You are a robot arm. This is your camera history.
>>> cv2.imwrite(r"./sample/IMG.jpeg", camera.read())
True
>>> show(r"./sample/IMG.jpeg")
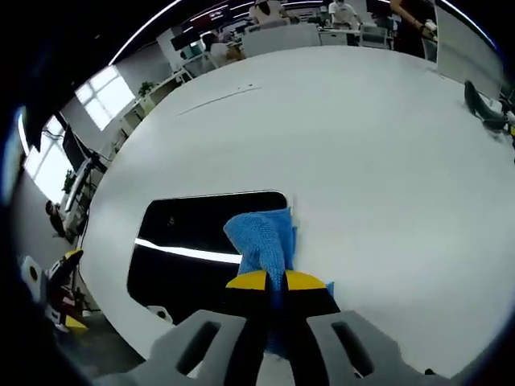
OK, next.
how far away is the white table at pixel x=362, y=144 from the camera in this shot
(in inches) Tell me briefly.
Maybe 7.2 in.
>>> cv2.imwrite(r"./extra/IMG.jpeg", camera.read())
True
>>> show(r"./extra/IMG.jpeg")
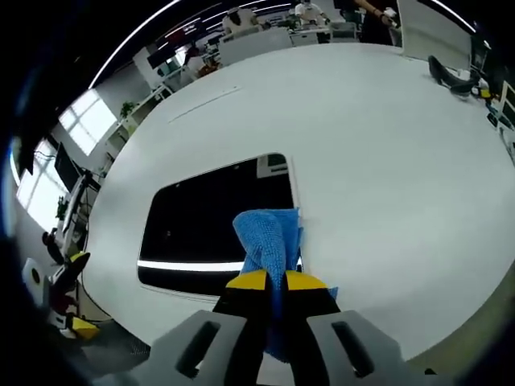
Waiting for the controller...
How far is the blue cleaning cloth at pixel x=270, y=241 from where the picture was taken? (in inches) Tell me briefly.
Maybe 4.4 in.
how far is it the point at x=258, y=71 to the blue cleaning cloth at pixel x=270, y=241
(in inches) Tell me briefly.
Close to 22.7 in.
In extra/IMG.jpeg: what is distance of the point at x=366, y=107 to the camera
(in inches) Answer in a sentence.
The point at x=366, y=107 sits about 8.6 in away.
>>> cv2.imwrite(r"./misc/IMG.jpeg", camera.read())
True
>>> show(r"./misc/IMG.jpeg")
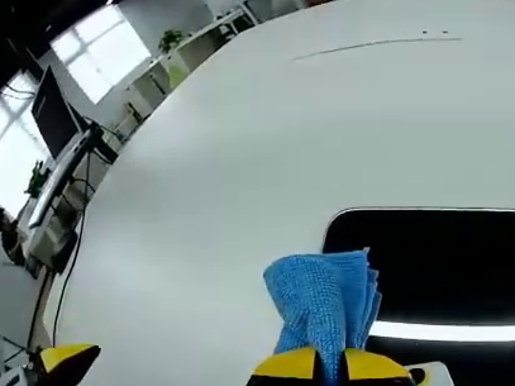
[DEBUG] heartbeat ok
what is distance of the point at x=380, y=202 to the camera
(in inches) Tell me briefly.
Looks like 6.7 in.
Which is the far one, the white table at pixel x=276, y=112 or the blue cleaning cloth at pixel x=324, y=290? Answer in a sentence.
The white table is further.
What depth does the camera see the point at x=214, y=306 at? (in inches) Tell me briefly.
7.3 in or so.
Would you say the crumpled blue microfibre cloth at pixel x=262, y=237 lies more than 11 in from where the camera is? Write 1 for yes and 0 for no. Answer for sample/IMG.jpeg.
0
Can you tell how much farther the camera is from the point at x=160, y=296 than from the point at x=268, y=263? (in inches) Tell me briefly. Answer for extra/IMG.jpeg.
1.9 in, approximately.
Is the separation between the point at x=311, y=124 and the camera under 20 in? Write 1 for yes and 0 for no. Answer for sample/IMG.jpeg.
1
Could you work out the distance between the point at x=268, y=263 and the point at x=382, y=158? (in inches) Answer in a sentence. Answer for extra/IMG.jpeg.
The distance is about 6.8 in.
